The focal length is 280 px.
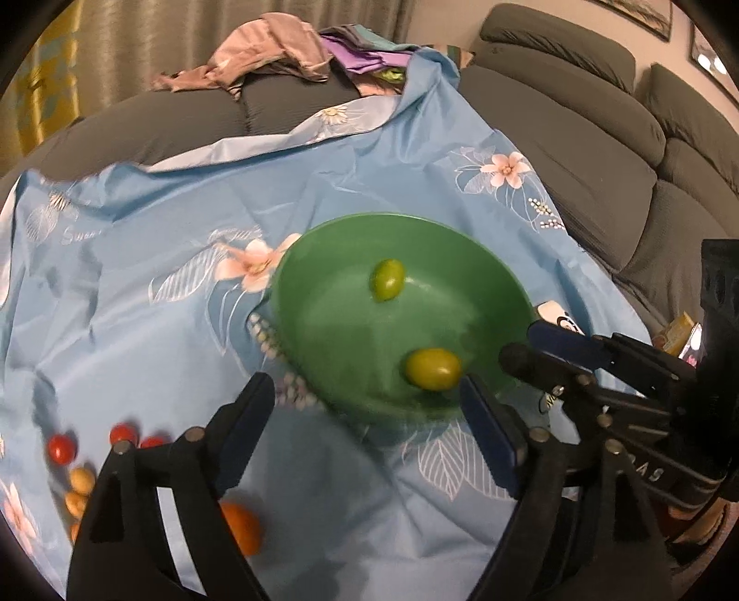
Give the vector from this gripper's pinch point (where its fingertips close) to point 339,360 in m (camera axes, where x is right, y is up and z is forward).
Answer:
(-0.026, -0.015, 0.109)

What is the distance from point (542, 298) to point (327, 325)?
0.30 m

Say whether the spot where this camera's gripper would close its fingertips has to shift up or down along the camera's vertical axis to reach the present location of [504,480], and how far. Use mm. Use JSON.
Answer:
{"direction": "down", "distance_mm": 19}

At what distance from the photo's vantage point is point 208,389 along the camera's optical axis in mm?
205

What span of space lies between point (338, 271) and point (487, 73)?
84.7 cm

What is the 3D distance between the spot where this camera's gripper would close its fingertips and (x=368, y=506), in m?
0.09

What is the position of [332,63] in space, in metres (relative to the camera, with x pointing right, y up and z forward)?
(-0.089, 0.553, 0.477)

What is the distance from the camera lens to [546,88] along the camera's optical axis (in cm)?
53.8

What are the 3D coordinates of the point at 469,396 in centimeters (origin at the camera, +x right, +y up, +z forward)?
(3.7, -3.6, 9.8)

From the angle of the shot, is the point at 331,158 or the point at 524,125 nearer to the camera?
the point at 331,158

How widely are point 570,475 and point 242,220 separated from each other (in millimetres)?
402

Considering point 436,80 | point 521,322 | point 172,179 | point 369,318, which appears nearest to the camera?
point 521,322

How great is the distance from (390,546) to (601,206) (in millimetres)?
746

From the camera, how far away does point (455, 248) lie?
0.900 ft

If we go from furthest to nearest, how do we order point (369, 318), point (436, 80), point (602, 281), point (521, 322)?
point (436, 80) → point (602, 281) → point (369, 318) → point (521, 322)

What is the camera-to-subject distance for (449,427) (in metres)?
0.21

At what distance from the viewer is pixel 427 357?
22.5 centimetres

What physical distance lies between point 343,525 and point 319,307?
0.614 ft

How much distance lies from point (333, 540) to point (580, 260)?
22.18 inches

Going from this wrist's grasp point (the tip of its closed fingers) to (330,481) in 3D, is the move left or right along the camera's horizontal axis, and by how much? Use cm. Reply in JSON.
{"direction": "left", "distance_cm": 2.6}

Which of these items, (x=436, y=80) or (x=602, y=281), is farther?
(x=436, y=80)

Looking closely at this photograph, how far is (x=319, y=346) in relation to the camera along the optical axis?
0.24m

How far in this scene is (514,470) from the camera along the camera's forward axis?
6.2cm

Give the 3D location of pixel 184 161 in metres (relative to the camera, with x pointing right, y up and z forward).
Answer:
(-0.327, 0.247, 0.371)

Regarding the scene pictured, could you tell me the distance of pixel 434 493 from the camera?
172mm

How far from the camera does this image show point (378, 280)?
0.28m

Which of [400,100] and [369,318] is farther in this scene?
[400,100]
